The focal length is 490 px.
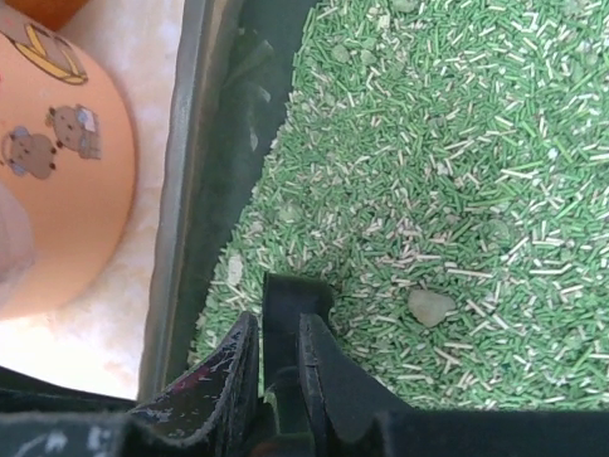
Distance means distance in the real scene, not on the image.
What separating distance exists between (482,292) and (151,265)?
0.722 feet

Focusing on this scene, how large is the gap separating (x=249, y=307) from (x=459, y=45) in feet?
0.520

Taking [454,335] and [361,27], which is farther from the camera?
[361,27]

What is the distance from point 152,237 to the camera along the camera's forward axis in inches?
13.09

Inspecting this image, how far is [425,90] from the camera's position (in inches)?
9.56

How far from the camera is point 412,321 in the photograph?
201mm

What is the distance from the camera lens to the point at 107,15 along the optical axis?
37.8 centimetres

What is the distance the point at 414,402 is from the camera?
7.93 inches

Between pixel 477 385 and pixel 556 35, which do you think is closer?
pixel 477 385

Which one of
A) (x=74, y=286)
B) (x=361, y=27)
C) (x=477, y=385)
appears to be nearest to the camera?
(x=477, y=385)

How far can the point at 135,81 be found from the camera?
1.168 feet

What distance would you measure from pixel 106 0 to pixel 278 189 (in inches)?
9.39

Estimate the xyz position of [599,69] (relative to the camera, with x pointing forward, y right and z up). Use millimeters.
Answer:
(208, 122, 65)

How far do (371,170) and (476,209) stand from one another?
53 millimetres

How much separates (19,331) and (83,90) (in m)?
0.214

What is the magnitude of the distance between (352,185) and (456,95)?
0.063 meters

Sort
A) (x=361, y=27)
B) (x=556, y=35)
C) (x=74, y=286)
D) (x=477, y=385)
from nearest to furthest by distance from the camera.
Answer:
1. (x=477, y=385)
2. (x=556, y=35)
3. (x=361, y=27)
4. (x=74, y=286)

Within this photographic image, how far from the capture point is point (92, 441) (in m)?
0.032

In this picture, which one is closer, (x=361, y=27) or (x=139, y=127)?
(x=361, y=27)

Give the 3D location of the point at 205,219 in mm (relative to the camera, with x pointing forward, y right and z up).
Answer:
(241, -48, 4)

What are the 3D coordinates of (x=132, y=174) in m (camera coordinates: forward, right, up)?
(0.335, -0.116, 0.036)

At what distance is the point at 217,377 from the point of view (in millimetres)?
93

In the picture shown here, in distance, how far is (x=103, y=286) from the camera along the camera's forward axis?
0.350 meters
